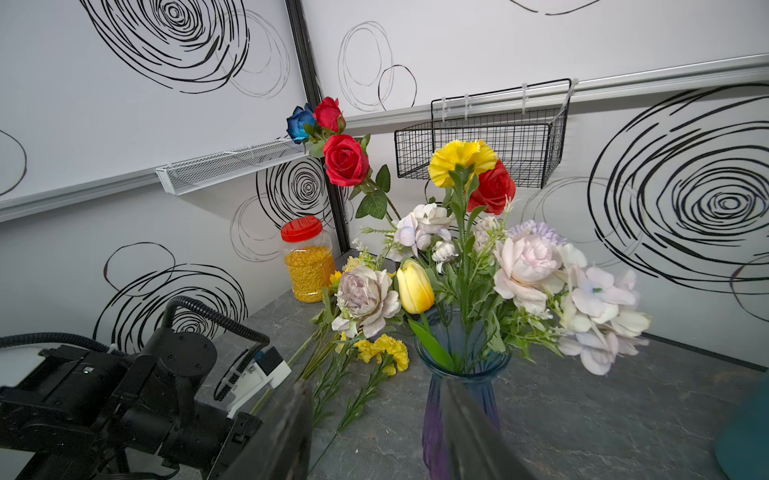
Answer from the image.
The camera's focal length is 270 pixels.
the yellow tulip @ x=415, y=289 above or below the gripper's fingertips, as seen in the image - above
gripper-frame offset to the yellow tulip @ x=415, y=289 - 3.3 cm to the right, 5.8 cm down, 13.6 cm forward
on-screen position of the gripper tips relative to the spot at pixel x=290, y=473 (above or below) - above
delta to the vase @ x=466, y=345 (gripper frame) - 9.1 cm to the right, 12.9 cm down, 14.1 cm forward
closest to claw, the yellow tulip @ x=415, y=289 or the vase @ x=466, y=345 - the yellow tulip
